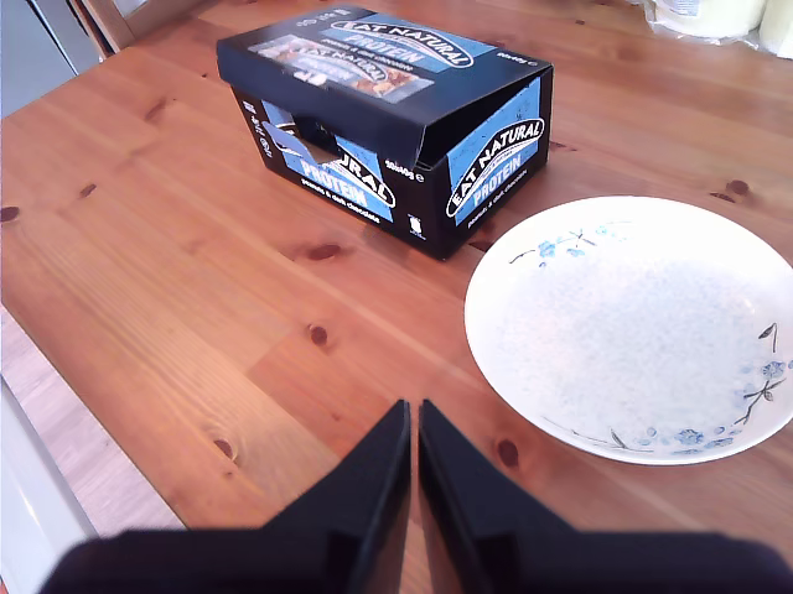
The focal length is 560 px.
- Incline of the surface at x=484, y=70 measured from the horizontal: 11°
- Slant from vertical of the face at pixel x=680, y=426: 79°
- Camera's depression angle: 49°
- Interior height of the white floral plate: 3 centimetres
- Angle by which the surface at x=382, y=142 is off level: 75°
